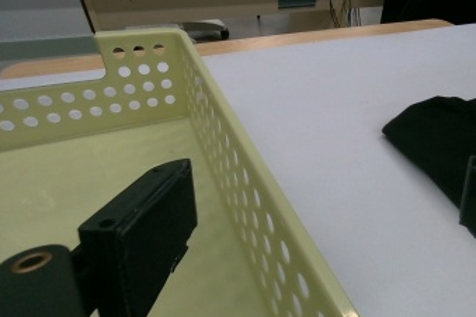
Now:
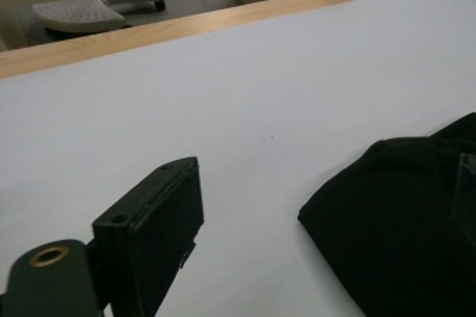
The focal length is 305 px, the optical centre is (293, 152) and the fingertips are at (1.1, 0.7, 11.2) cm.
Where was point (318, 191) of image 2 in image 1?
[395, 117]
